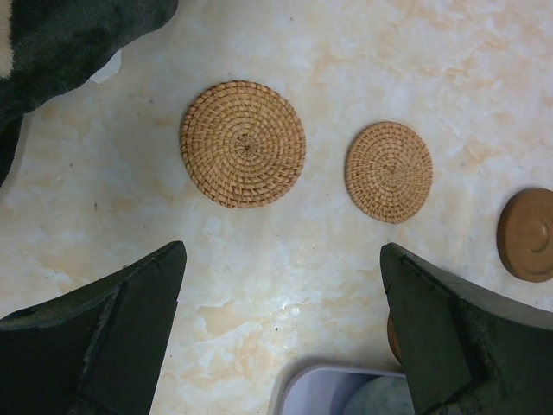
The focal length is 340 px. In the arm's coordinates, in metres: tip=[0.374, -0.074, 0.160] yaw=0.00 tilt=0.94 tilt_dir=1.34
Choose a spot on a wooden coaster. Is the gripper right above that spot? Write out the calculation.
Wooden coaster: at (524, 228)
Going straight down, the gripper lands at: (234, 236)
Gap right in the image ≈ 0.331 m
Gap up in the image ≈ 0.004 m
Image right, in the arm's axes = (cos(yaw), sin(yaw)) = (cos(0.00), sin(0.00)) = (1.000, 0.000)
Image up, in the arm's axes = (-sin(yaw), cos(yaw)) = (0.000, 1.000)
Move = gap right × image right + gap up × image up = 0.331 × (1.000, 0.000) + 0.004 × (0.000, 1.000) = (0.331, 0.004) m
Goal = tip + move = (0.374, -0.074) + (0.331, 0.004) = (0.705, -0.070) m
Distance to move = √(0.331² + 0.004²) = 0.331 m
Lined up (within 0.02 m)? 0.331 ≥ 0.02, so no
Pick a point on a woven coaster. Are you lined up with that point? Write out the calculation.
Woven coaster: at (243, 137)
Going straight down, the gripper lands at: (234, 236)
Gap right in the image ≈ 0.006 m
Gap up in the image ≈ 0.083 m
Image right, in the arm's axes = (cos(yaw), sin(yaw)) = (cos(0.00), sin(0.00)) = (1.000, 0.000)
Image up, in the arm's axes = (-sin(yaw), cos(yaw)) = (0.000, 1.000)
Move = gap right × image right + gap up × image up = 0.006 × (1.000, 0.000) + 0.083 × (0.000, 1.000) = (0.006, 0.083) m
Goal = tip + move = (0.374, -0.074) + (0.006, 0.083) = (0.380, 0.009) m
Distance to move = √(0.006² + 0.083²) = 0.083 m
Lined up (within 0.02 m)? 0.083 ≥ 0.02, so no
